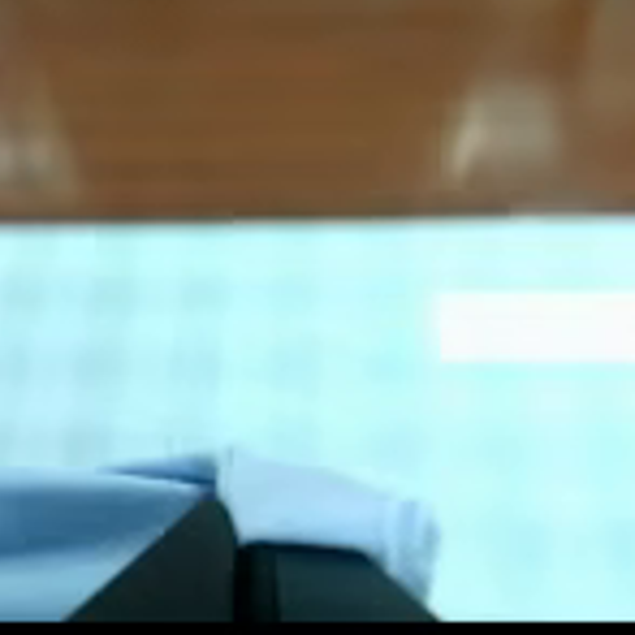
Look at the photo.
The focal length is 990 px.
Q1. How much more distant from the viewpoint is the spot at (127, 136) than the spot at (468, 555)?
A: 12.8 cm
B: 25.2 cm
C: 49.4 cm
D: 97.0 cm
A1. B

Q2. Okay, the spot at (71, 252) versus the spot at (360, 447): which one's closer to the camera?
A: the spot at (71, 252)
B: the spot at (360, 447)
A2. B

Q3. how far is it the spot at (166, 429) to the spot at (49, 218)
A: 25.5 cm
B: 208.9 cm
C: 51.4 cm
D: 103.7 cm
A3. A

